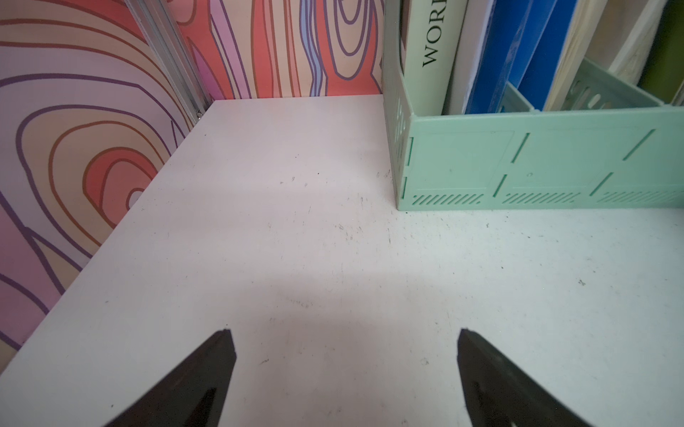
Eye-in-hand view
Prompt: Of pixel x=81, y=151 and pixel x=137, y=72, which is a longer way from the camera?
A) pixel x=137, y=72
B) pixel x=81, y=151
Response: A

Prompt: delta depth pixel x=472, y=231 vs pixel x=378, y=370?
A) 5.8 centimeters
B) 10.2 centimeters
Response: A

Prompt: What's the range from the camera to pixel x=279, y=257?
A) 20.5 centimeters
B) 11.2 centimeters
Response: A

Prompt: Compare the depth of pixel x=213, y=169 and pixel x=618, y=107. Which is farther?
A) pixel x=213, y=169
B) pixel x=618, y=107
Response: A

